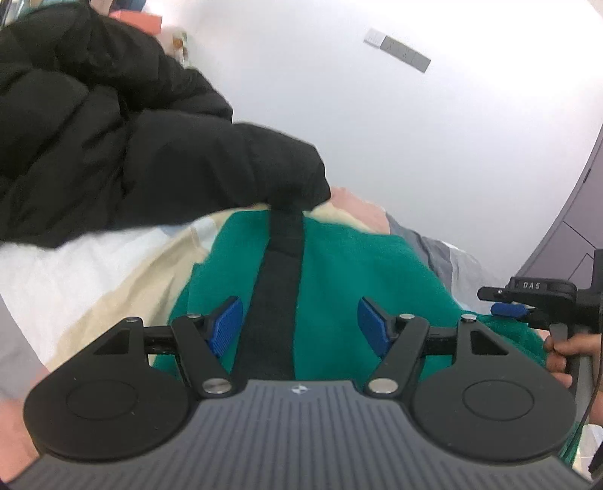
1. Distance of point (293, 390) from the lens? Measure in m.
0.059
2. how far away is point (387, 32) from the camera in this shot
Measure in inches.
43.4
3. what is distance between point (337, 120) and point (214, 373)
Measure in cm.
146.4
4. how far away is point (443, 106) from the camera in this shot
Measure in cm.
121.7
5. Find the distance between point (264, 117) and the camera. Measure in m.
1.417
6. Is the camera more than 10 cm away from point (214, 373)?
no
